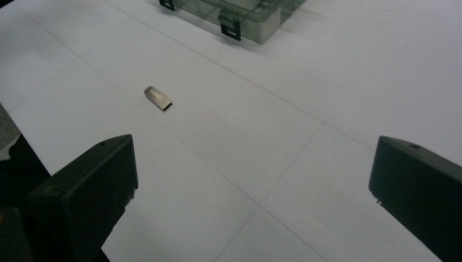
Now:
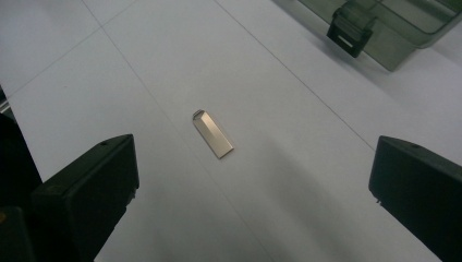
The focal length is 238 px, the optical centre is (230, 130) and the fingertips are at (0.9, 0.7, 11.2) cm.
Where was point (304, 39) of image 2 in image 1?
[211, 39]
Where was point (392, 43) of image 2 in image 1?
[250, 25]
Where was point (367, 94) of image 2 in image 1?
[249, 58]
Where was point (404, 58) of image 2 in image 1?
[259, 32]
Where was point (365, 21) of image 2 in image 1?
[232, 16]
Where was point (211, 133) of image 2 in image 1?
[157, 97]
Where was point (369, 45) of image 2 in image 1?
[242, 31]
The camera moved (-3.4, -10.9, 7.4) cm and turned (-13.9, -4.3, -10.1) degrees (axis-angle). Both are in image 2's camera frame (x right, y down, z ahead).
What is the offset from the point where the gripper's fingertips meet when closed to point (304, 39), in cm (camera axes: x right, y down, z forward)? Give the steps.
In image 1: (211, 39)
Lens distortion: small
Without the rotation = (211, 39) rotated by (13.9, 4.3, 10.1) degrees = (252, -36)
Shift in y = -36 − 39 = -75 px
Pixels from centre = -36 − 130 = -166 px
Depth = (focal length × move down − pixels from centre × move ahead) / shift = (238 × (-10.9) − (-166) × 7.4) / (-75) = (-2594.2 − (-1228.4)) / (-75) = -1365.8 / (-75) = 18.2 cm
Right of the camera = (x − centre x) × depth / focal length = (304 − 230) × 18.2 / 238 = 5.7 cm
Down from the camera = (y − centre y) × depth / focal length = (39 − 130) × 18.2 / 238 = -7.0 cm
Offset = (right, down, depth) − fingertips = (5.7, -7.0, 18.2) − (0.9, 0.7, 11.2) = (4.8, -7.7, 7.0) cm
Between the fingers? no
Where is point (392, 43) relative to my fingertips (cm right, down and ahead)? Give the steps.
In image 1: (250, 25)
Lens distortion: small
Without the rotation = (250, 25) rotated by (13.9, 4.3, 10.1) degrees = (300, -48)
Shift in x = 300 − 392 = -92 px
Pixels from centre = 300 − 230 = 70 px
Depth = (focal length × move right − pixels from centre × move ahead) / shift = (238 × (-3.4) − 70 × 7.4) / (-92) = (-809.2 − 518) / (-92) = -1327.2 / (-92) = 14.4 cm
Right of the camera ≈ 9.9 cm
Down from the camera ≈ -5.4 cm
Offset = (right, down, depth) − fingertips = (9.9, -5.4, 14.4) − (0.9, 0.7, 11.2) = (9.0, -6.1, 3.2) cm
Between the fingers? no
